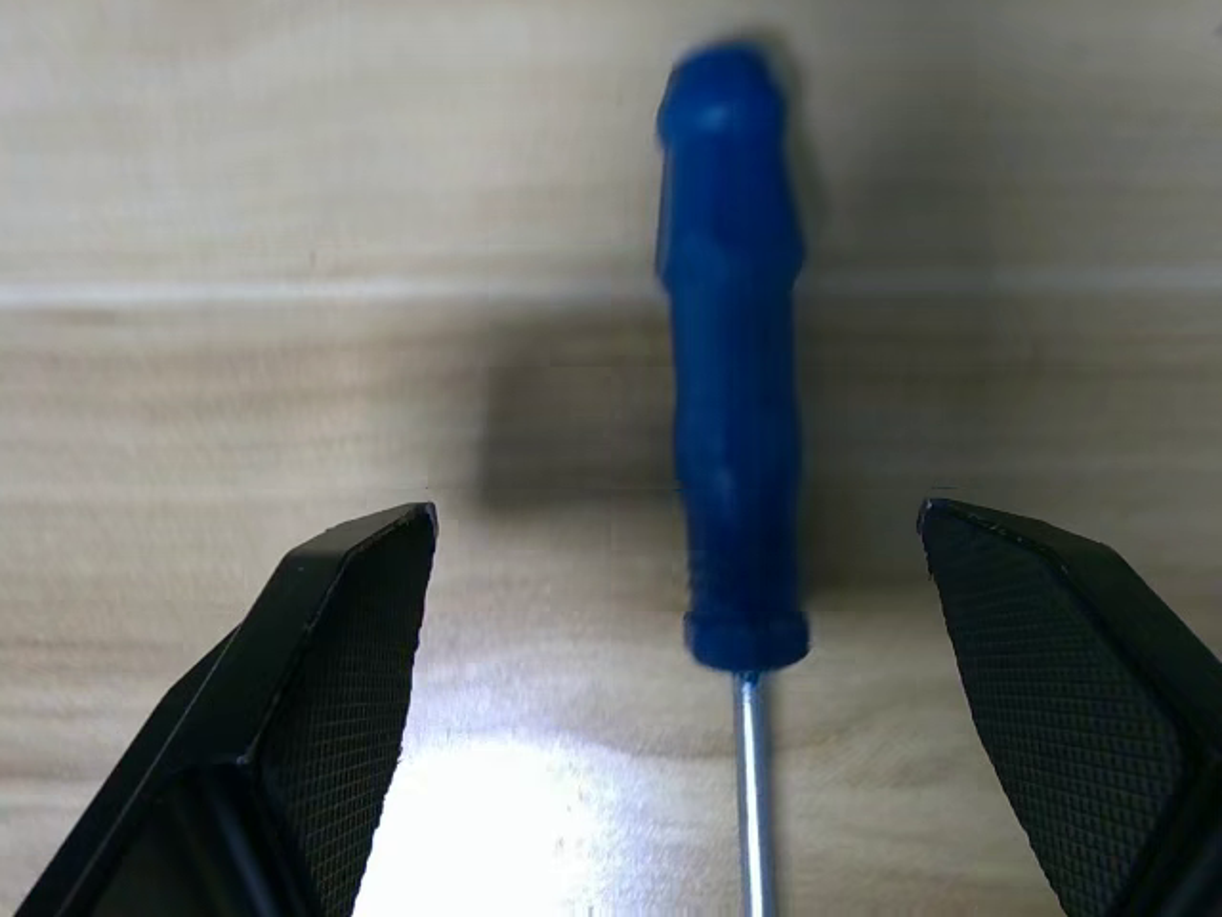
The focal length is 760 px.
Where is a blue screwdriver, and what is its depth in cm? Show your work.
Position in the image: (730, 365)
Endpoints: (727, 44), (738, 808)
Span in the image = √((738 - 727)² + (808 - 44)²) = 764 px
True span ≈ 11.9 cm
Distance = focal length × true span / span in the image = 760 × 11.9 / 764 = 11.8 cm
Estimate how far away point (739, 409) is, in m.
0.107
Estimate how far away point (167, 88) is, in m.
0.129
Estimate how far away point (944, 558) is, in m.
0.096
